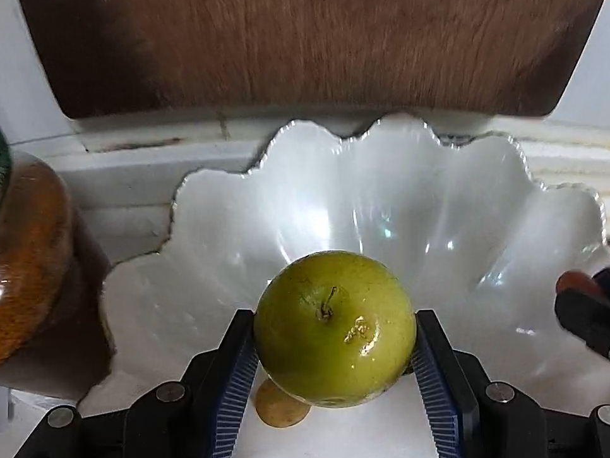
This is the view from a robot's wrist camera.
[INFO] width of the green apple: 1.8 inches
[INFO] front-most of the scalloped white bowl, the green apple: the green apple
